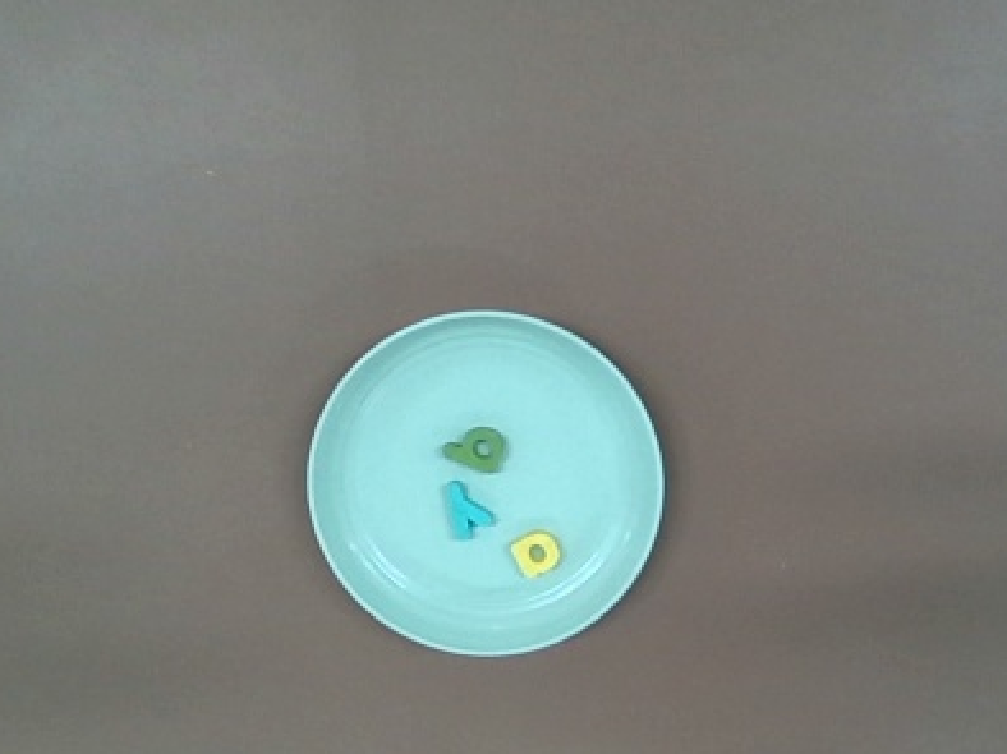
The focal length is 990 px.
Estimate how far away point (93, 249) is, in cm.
54.8
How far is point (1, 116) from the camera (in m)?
0.532
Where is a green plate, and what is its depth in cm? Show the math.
Location: (374, 550)
Endpoints: (307, 484), (665, 484)
Apparent span = 665 - 307 = 358 px
True span: about 20.1 cm
Depth = focal length * true span / apparent span = 990 * 20.1 / 358 = 55.6 cm
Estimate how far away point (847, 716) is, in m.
0.609
